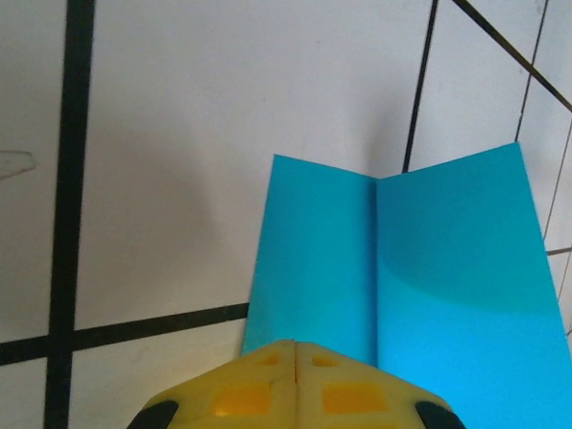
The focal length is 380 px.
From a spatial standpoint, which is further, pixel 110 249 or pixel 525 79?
pixel 525 79

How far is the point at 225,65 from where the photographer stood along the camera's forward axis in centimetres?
7.6

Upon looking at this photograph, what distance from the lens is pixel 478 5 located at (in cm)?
14.1

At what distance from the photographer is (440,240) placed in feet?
0.345

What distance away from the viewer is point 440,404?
0.212ft

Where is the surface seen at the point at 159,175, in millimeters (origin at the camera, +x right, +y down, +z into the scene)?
(-24, -7, 71)

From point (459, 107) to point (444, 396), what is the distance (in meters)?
0.103

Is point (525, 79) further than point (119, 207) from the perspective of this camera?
Yes

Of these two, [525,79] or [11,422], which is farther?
[525,79]

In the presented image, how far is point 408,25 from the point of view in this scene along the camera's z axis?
0.374ft

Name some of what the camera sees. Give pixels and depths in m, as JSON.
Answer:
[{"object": "creased sheet", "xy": [440, 279], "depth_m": 0.106}]

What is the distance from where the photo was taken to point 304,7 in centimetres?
8.7

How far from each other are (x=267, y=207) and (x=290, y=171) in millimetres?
11

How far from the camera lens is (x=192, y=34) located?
0.071 m

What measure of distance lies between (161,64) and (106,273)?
0.039 metres

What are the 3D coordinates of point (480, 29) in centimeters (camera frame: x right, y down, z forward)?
(7.4, -7.1, 14.5)

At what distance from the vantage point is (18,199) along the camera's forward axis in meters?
0.057
